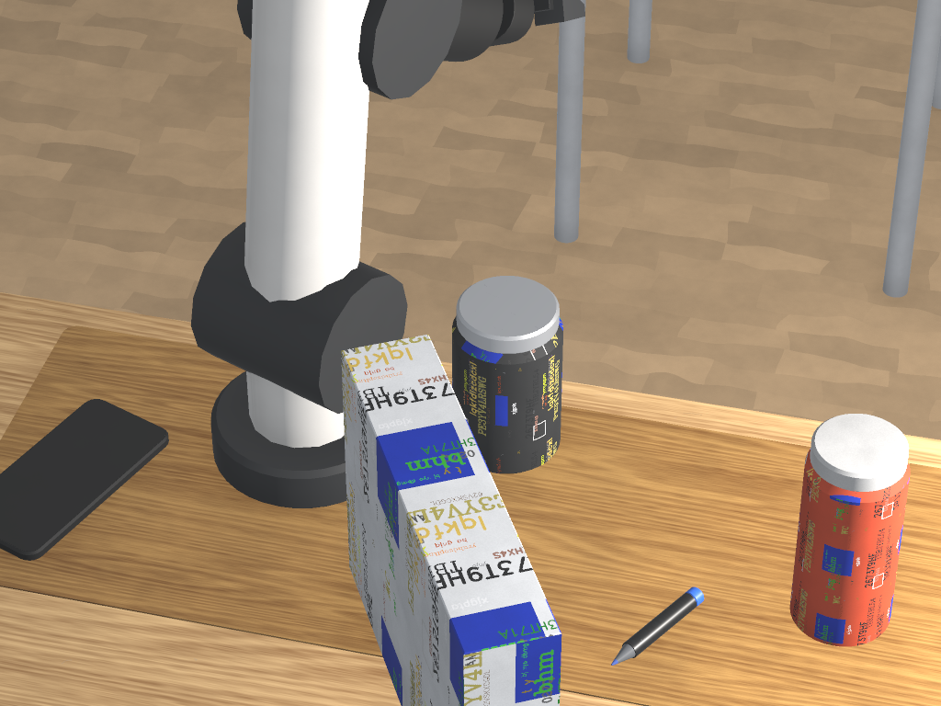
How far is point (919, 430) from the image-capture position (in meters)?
2.928

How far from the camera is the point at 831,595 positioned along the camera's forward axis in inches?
69.44

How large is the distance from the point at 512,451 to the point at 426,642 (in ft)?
0.972

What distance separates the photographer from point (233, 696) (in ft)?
5.797

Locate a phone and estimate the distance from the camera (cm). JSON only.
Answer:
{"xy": [72, 474], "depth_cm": 191.3}

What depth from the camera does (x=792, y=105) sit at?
338.8 cm

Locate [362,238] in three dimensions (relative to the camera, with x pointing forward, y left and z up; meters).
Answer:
(3.183, 0.124, 0.131)

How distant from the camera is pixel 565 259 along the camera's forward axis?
3.153m

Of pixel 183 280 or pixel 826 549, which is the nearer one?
pixel 826 549

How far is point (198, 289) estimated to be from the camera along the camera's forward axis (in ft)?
6.065

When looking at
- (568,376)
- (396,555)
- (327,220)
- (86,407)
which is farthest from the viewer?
(568,376)

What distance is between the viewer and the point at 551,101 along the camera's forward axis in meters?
3.394

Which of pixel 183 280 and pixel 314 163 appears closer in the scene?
pixel 314 163

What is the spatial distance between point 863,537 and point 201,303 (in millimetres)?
465

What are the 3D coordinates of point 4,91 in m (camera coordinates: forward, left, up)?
(3.411, 0.574, 0.322)

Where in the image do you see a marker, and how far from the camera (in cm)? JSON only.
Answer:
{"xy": [660, 625], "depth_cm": 179.8}

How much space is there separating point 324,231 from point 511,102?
1.625 metres

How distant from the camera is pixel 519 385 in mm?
1867

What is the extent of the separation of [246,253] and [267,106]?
0.405ft
